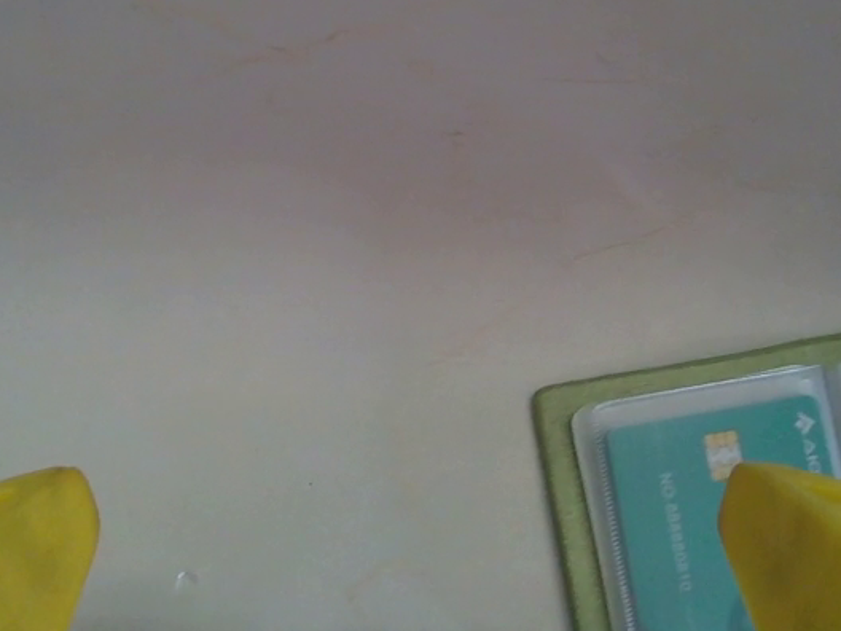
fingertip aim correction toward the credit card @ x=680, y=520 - 6.8 cm right / 5.0 cm down
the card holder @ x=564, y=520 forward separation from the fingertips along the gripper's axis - 4.5 cm
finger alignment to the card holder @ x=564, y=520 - 4.1 cm right / 5.4 cm down
